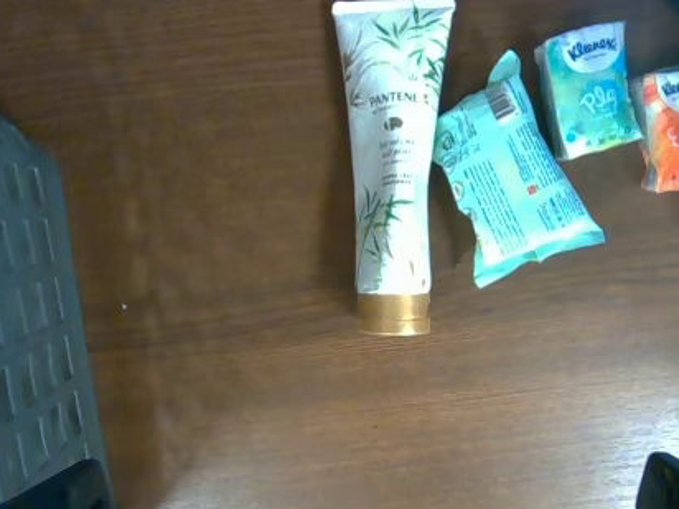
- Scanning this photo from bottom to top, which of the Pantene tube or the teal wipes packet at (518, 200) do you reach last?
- The Pantene tube
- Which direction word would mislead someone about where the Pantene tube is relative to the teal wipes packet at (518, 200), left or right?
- Right
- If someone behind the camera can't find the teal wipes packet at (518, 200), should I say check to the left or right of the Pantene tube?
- Right
